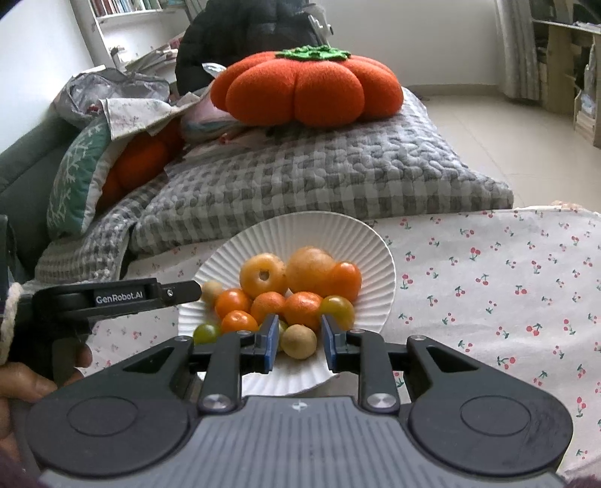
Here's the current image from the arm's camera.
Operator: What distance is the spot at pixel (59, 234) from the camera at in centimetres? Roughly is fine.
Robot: approx. 60 centimeters
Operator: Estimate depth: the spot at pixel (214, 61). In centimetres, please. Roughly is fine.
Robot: approx. 92 centimeters
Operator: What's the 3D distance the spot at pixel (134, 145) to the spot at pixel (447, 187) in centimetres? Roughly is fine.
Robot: approx. 65 centimeters
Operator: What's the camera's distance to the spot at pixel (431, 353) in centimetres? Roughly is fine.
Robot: approx. 8 centimeters
